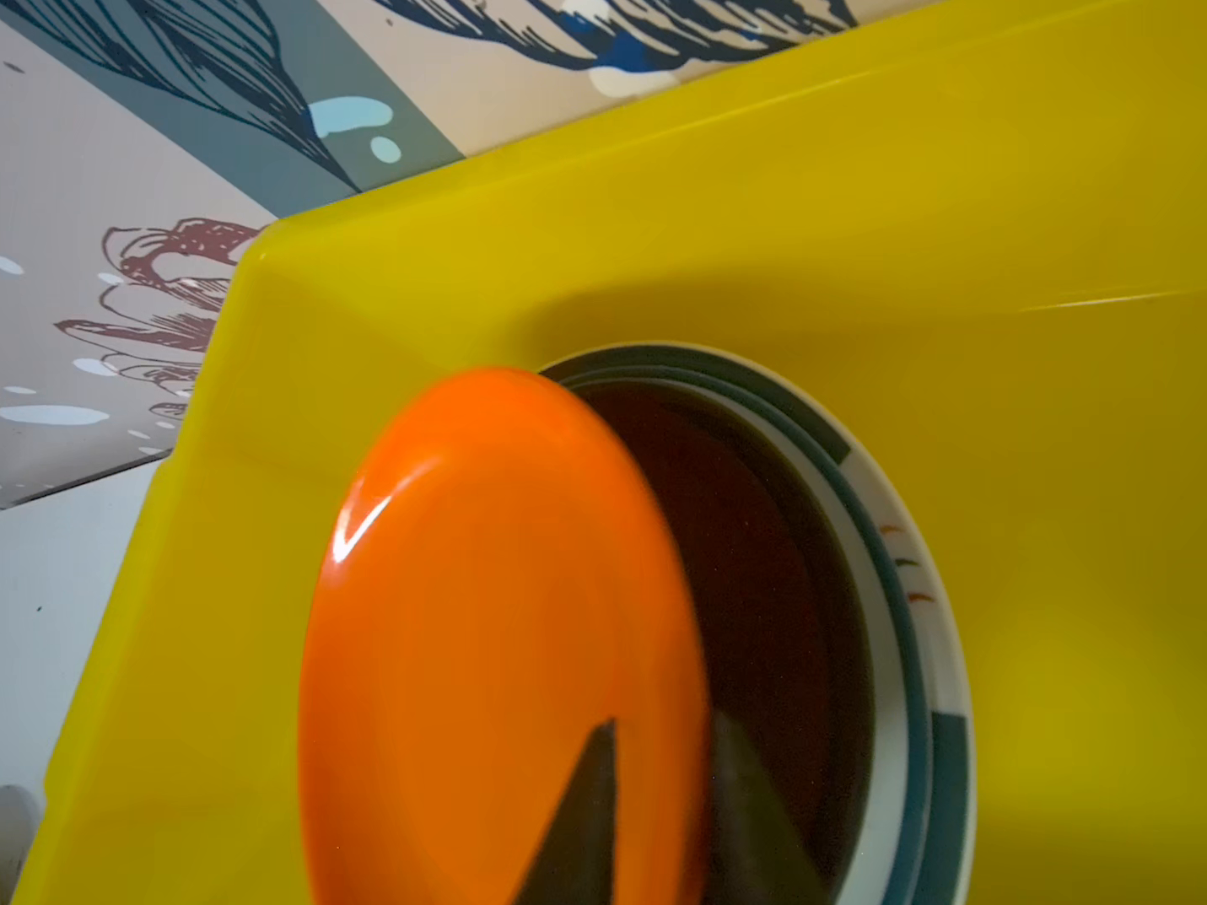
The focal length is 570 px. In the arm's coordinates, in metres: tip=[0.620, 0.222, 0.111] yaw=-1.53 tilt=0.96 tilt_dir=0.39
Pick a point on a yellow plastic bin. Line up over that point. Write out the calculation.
Yellow plastic bin: at (1080, 218)
Where the gripper would land: (665, 753)
Error right in the image: about 0.088 m
Error up in the image: about 0.105 m
Image right, in the arm's axes = (cos(yaw), sin(yaw)) = (cos(-1.53), sin(-1.53)) = (0.041, -0.999)
Image up, in the arm's axes = (-sin(yaw), cos(yaw)) = (0.999, 0.041)
Move = error right * image right + error up * image up = 0.088 * (0.041, -0.999) + 0.105 * (0.999, 0.041) = (0.109, -0.084) m
Target = tip + move = (0.620, 0.222) + (0.109, -0.084) = (0.729, 0.138) m
Distance to move = sqrt(0.109^2 + (-0.084)^2) = 0.138 m
Already lined up (within 0.02 m)? 0.138 >= 0.02, so no
